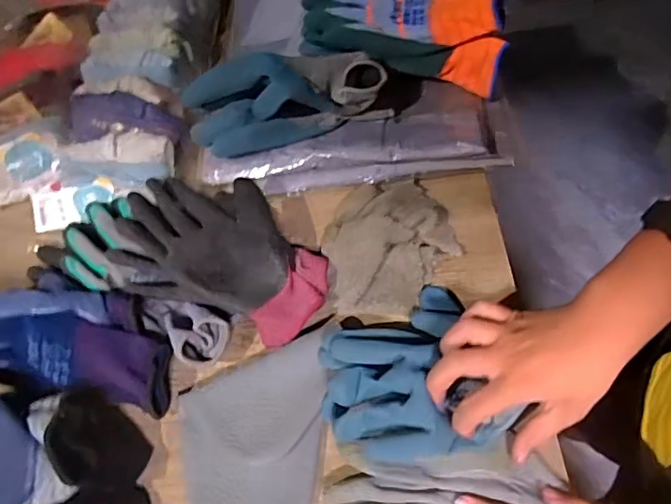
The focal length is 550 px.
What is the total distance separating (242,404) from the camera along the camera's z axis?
1.598ft

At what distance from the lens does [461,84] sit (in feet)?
1.986

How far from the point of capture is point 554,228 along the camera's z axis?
1556 millimetres

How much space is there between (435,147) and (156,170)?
303mm

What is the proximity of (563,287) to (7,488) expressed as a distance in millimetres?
1368

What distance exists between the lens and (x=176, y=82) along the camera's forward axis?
2.289 feet

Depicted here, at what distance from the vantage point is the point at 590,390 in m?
0.387

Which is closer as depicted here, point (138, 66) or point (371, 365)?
point (371, 365)

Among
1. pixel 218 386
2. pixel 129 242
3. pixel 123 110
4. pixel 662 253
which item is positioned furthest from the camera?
pixel 123 110

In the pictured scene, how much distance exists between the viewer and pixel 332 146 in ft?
1.913

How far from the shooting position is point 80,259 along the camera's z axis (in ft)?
1.854

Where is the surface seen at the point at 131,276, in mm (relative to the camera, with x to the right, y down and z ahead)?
(-196, 24, 557)

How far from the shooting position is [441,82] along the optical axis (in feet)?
1.980

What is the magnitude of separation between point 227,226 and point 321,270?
104 millimetres

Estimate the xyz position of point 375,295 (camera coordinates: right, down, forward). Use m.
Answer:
(0.039, 0.041, 0.521)

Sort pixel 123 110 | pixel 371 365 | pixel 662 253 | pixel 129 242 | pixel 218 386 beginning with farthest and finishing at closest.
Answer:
1. pixel 123 110
2. pixel 129 242
3. pixel 218 386
4. pixel 371 365
5. pixel 662 253

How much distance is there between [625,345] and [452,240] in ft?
0.705

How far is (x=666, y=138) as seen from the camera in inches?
69.48

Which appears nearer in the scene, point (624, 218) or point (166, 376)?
point (166, 376)

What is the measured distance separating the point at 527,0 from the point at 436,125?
1.866 m

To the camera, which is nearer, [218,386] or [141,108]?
[218,386]

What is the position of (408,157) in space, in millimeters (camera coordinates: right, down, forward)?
(77, -98, 571)

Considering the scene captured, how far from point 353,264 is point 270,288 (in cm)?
8.0
